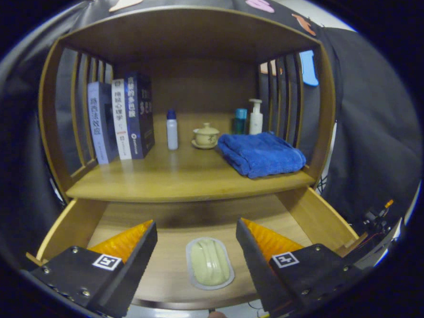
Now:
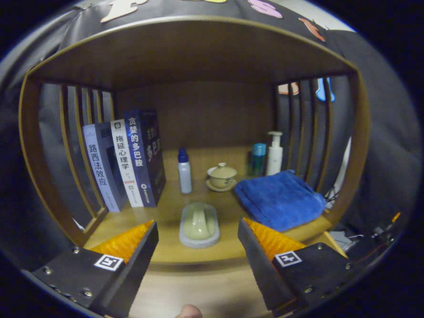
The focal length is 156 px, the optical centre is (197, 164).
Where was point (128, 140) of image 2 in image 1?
[124, 95]
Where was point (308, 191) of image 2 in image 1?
[287, 146]
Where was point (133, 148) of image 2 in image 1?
[128, 101]
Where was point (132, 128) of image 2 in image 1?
[130, 85]
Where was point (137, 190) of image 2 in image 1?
[127, 141]
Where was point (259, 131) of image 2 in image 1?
[242, 102]
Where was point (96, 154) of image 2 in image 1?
[95, 106]
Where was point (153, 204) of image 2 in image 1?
[141, 156]
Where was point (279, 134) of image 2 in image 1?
[259, 101]
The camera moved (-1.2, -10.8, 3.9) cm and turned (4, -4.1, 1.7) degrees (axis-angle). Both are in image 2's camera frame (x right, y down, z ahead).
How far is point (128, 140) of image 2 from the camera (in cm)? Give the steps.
In image 1: (124, 95)
Lens distortion: too large to triangulate
Depth by eye ~ 31.0 cm
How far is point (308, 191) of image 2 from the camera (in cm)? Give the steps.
In image 1: (287, 146)
Lens distortion: too large to triangulate
Depth by eye ~ 28.9 cm
